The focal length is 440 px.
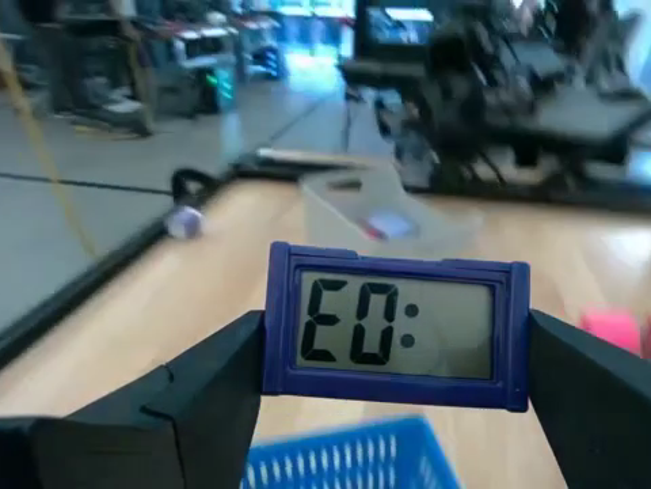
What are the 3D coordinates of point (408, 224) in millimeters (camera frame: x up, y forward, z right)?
(25, 568, 109)

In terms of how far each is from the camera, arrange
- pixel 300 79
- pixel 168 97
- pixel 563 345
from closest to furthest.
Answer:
pixel 563 345 < pixel 168 97 < pixel 300 79

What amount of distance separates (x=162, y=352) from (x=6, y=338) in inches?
5.26

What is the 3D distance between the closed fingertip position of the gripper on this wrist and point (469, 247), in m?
0.385

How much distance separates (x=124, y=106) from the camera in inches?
164.78

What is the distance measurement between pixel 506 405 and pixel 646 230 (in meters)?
0.674

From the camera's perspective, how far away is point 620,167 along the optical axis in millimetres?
810

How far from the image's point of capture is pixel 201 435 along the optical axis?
0.071 metres

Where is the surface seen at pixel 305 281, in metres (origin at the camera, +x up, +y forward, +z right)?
(-0.009, 0.102, -0.004)

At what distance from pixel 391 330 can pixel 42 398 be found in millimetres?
362

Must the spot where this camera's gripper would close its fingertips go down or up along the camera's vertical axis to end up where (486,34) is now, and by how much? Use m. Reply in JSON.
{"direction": "up", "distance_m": 0.266}

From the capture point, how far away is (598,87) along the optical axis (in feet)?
3.964

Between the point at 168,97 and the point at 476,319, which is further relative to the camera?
the point at 168,97

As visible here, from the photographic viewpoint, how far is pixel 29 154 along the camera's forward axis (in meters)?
3.636

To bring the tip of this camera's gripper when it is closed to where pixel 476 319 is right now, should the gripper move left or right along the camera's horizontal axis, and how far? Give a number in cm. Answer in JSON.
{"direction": "right", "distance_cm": 1.8}

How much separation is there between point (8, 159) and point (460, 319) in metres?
4.286

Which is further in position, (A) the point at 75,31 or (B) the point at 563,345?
(A) the point at 75,31

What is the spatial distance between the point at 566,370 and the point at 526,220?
0.616 meters

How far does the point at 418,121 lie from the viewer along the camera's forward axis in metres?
0.518

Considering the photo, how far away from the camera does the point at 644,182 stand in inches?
29.17

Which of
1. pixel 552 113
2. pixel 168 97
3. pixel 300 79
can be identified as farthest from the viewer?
pixel 300 79

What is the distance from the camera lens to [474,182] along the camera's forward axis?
2.348ft

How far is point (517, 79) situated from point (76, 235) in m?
2.485

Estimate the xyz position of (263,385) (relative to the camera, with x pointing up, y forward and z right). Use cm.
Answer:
(-3.1, 9.7, -1.3)

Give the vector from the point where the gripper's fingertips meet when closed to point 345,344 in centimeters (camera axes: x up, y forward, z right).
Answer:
(-0.2, -0.9, -1.2)

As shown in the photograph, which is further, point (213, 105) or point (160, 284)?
point (213, 105)

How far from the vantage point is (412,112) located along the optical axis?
0.519m
